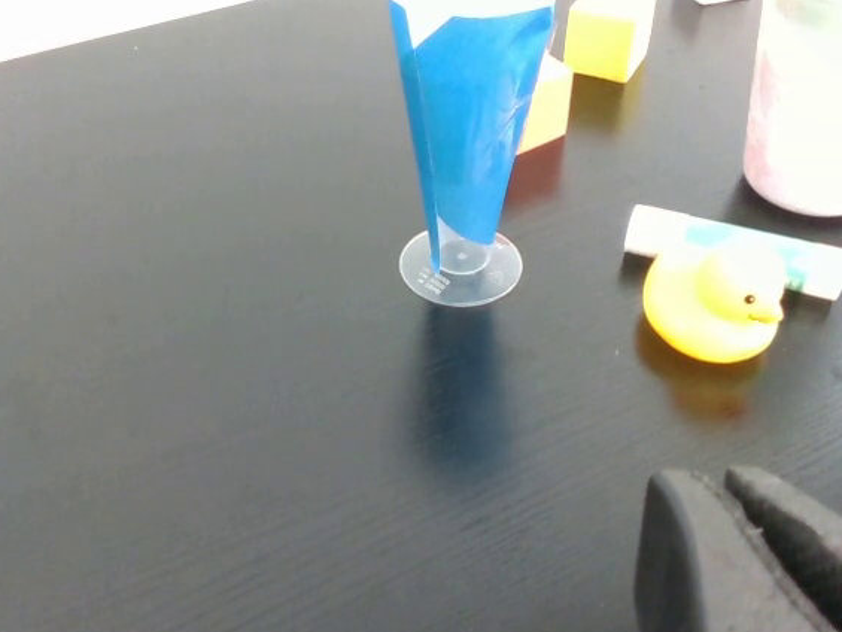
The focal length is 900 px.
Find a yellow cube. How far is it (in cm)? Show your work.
Position in the image: (611, 17)
Opposite edges: (568, 25), (649, 39)
Size in pixels = √((649 - 568)² + (39 - 25)²) = 82 px
Actual size ≈ 4.6 cm
Depth = focal length × actual size / size in pixels = 900 × 4.6 / 82 = 50.5 cm
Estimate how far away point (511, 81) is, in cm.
29.8
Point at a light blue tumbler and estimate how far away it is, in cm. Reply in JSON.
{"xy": [473, 6], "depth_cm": 28.8}
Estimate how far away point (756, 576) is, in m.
0.087
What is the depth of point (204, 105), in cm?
51.4
